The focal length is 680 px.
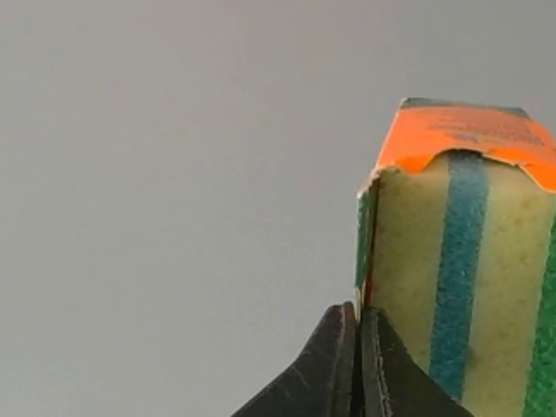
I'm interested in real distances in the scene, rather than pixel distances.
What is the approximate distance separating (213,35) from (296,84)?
51mm

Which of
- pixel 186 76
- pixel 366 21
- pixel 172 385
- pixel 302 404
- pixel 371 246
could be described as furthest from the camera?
pixel 172 385

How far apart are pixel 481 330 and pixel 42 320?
41.5 cm

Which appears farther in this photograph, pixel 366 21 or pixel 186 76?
pixel 186 76

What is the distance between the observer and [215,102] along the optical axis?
0.394 m

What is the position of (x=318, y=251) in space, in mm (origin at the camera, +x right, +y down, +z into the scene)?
(27, 28, 442)

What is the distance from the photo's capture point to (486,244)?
0.137 meters

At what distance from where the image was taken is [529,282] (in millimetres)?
137

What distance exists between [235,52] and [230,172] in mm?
76

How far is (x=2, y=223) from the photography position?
17.75 inches

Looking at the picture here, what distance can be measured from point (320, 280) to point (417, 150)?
316 millimetres

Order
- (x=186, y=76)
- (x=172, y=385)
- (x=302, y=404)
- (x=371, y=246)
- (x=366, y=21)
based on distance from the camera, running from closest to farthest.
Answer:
1. (x=302, y=404)
2. (x=371, y=246)
3. (x=366, y=21)
4. (x=186, y=76)
5. (x=172, y=385)

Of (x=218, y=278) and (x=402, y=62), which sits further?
(x=218, y=278)

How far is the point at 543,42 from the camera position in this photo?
0.348 meters

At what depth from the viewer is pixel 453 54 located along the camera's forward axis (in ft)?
1.165

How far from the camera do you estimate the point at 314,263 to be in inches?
17.61

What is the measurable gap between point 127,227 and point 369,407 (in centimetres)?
37.5

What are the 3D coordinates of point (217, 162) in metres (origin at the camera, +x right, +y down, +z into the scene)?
(-0.035, -0.027, 0.416)

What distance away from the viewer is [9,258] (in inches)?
18.34

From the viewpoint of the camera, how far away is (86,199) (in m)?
0.438

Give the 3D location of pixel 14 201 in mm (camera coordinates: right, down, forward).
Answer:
(-161, -4, 441)

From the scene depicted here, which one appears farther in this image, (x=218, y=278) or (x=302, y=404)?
(x=218, y=278)

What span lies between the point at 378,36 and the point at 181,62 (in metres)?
0.109
